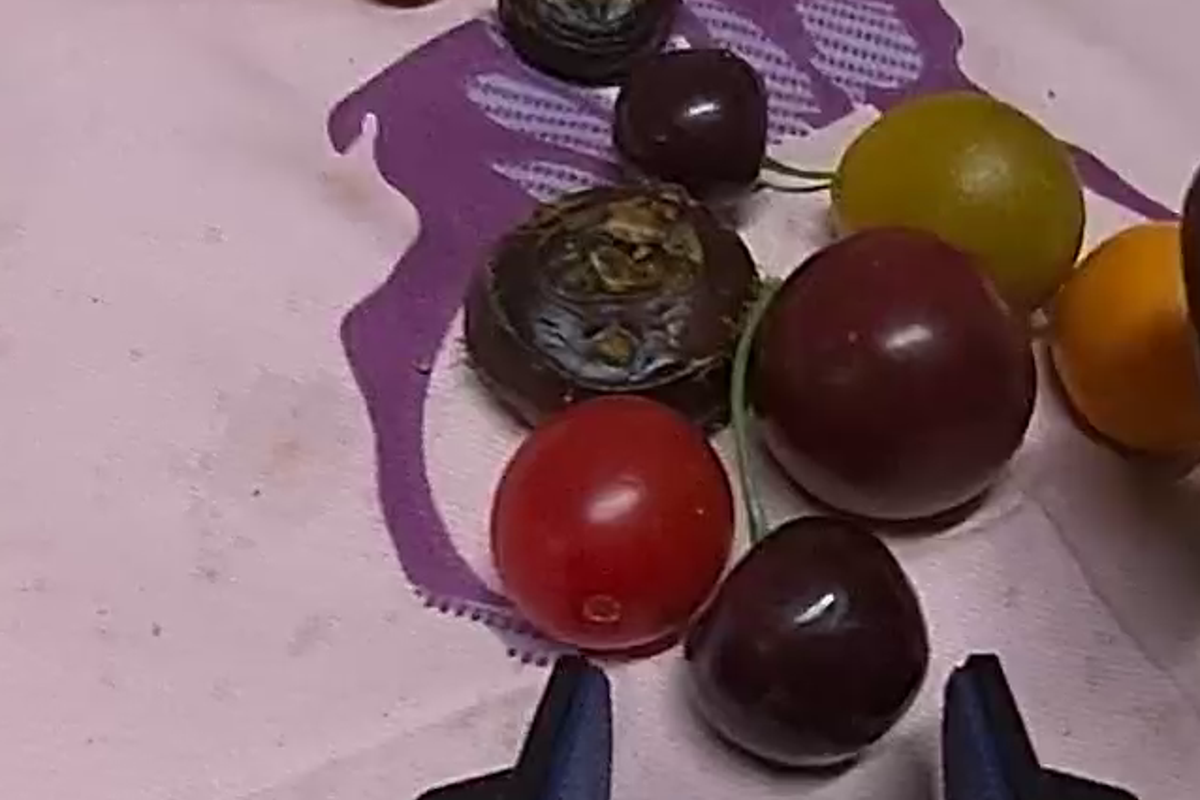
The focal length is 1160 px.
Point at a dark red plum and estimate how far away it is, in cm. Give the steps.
Position in the image: (894, 375)
Endpoints: (796, 272), (988, 491)
Size in pixels = sqrt((988 - 796)^2 + (491 - 272)^2) = 291 px
Real size ≈ 3.8 cm
Distance = focal length * real size / size in pixels = 1160 * 3.8 / 291 = 15.1 cm
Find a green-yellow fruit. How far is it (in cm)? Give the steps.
Position in the image: (960, 187)
Endpoints: (857, 137), (1081, 240)
Size in pixels = sqrt((1081 - 857)^2 + (240 - 137)^2) = 247 px
Real size ≈ 3.8 cm
Distance = focal length * real size / size in pixels = 1160 * 3.8 / 247 = 17.8 cm
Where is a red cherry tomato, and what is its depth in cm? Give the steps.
Position in the image: (612, 520)
Endpoints: (549, 641), (673, 411)
Size in pixels = sqrt((673 - 549)^2 + (641 - 411)^2) = 261 px
Real size ≈ 3.1 cm
Distance = focal length * real size / size in pixels = 1160 * 3.1 / 261 = 13.8 cm
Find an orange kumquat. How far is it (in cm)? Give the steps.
Position in the image: (1138, 341)
Endpoints: (1102, 242), (1151, 461)
Size in pixels = sqrt((1151 - 1102)^2 + (461 - 242)^2) = 224 px
Real size ≈ 3.4 cm
Distance = focal length * real size / size in pixels = 1160 * 3.4 / 224 = 17.6 cm
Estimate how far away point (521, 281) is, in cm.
15.5
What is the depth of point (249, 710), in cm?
12.7
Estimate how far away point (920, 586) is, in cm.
15.6
